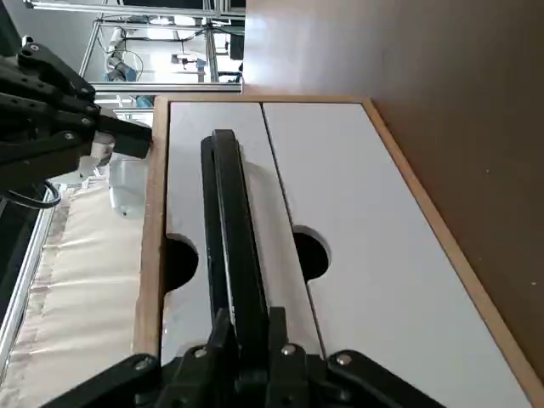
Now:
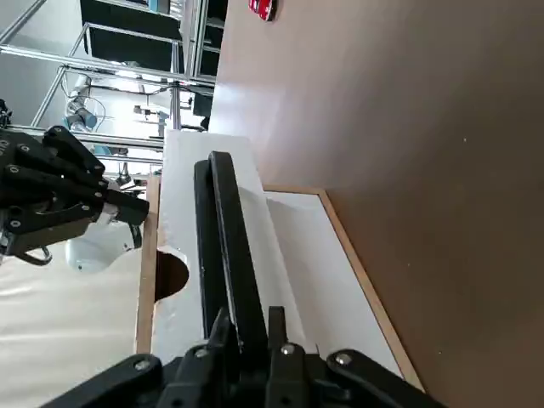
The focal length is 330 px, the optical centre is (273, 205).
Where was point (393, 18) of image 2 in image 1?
out of view
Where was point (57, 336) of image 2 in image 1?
[122, 279]
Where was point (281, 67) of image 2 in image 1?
out of view
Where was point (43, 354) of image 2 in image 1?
[113, 295]
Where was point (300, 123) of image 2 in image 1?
[338, 22]
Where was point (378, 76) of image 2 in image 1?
out of view
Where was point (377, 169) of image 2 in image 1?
[441, 48]
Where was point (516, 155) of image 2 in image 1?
out of view
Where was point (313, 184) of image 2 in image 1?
[355, 94]
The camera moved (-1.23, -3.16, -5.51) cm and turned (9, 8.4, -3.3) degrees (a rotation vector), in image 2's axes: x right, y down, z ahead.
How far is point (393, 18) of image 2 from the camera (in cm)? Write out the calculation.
In image 1: out of view, so can't triangulate
Depth by eye ~ 29.8 cm
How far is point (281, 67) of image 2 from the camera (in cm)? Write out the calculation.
In image 1: out of view, so can't triangulate
Depth by eye ~ 57.6 cm
